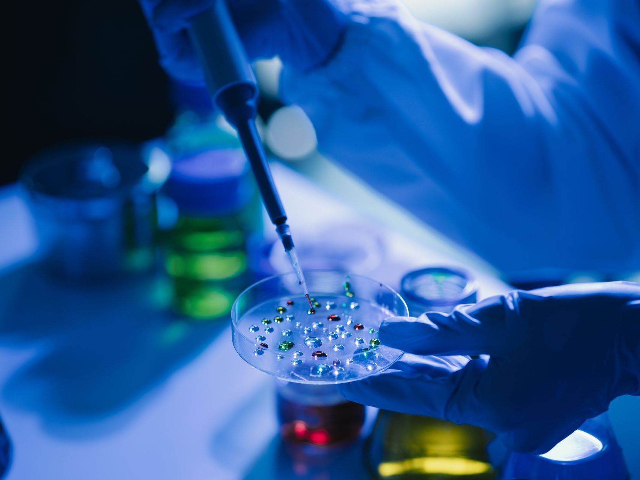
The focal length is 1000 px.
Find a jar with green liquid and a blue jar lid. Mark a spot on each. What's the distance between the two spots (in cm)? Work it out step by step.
Jar with green liquid: pixel (210, 231), depth ≈ 66.6 cm
Blue jar lid: pixel (211, 183), depth ≈ 63.7 cm
Gap in the image plane ≈ 3.1 cm
Depth gap = 66.6 − 63.7 = 2.9 cm
Distance = √(gap in the image plane² + depth gap²) = √(3.1² + 2.9²) = 4.2 cm
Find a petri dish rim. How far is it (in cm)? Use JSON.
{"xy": [273, 352], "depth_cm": 45.6}
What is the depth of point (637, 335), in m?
0.482
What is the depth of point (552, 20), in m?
0.694
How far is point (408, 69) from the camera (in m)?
0.645
